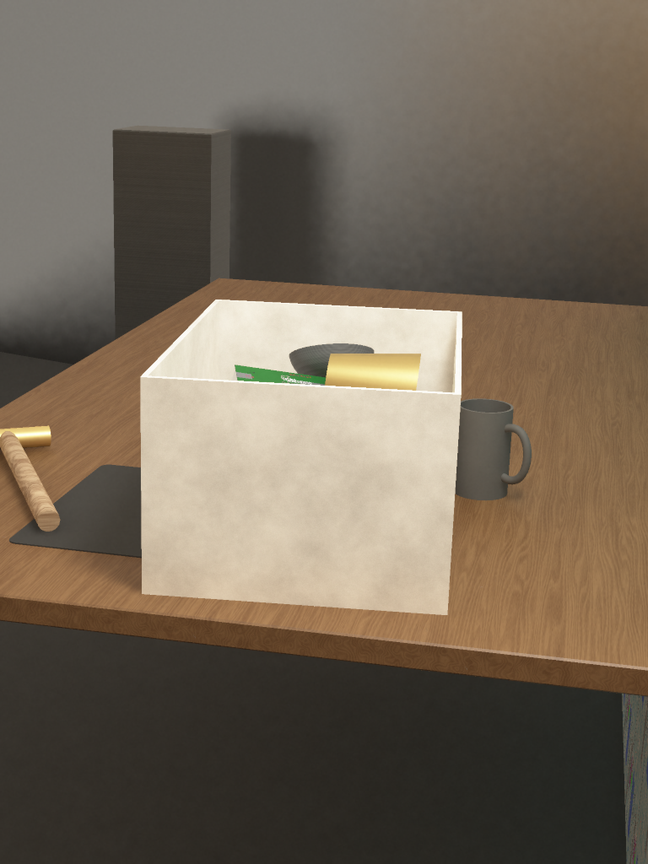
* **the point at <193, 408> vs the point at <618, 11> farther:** point at <618, 11>
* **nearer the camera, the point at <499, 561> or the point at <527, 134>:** point at <499, 561>
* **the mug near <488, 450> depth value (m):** 1.61
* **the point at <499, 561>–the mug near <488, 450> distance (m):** 0.21
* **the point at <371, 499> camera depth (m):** 1.27
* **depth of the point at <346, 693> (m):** 2.78
